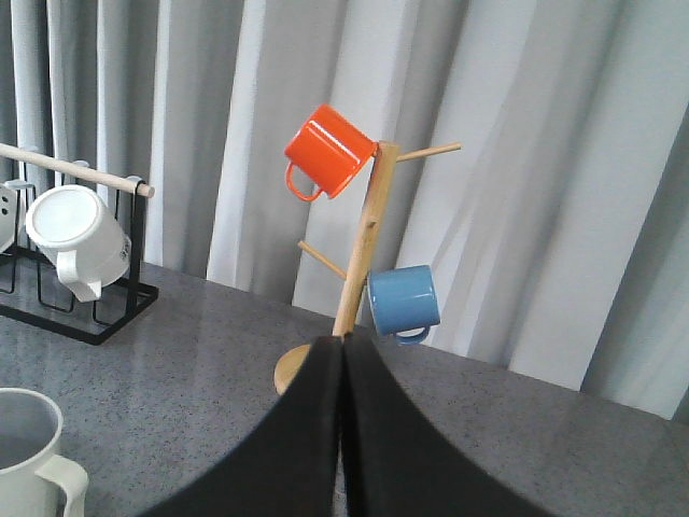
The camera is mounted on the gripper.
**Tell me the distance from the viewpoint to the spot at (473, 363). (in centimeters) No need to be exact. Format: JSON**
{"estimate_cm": 73}

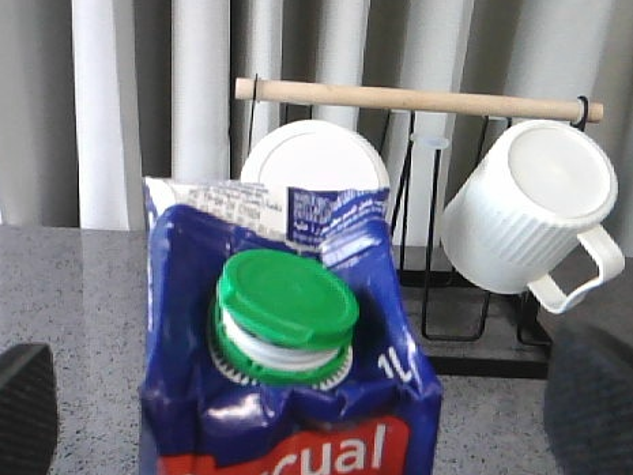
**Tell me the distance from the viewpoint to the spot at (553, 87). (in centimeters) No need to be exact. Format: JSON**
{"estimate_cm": 58}

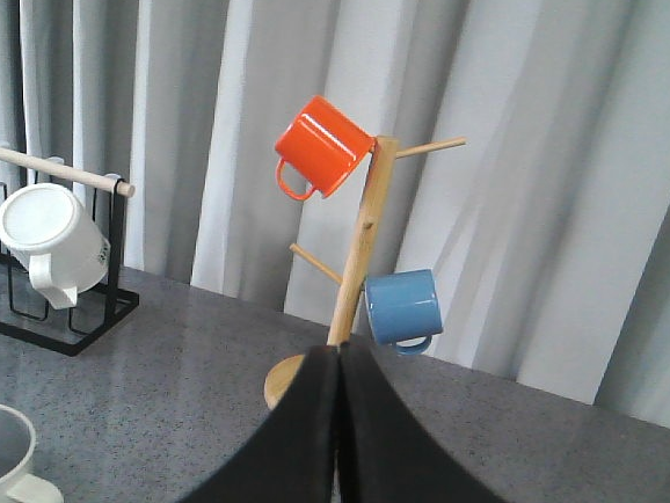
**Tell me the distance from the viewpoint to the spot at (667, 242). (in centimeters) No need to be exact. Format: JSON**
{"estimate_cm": 64}

